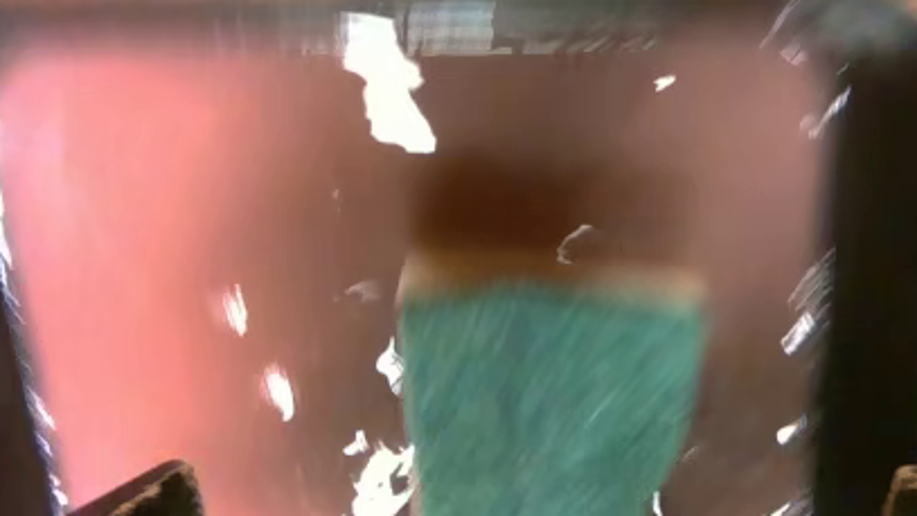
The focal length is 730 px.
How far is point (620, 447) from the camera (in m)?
0.157
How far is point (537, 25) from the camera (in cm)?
13.7
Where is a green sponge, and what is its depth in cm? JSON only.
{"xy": [550, 395], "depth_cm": 15.3}
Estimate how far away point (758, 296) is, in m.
0.153
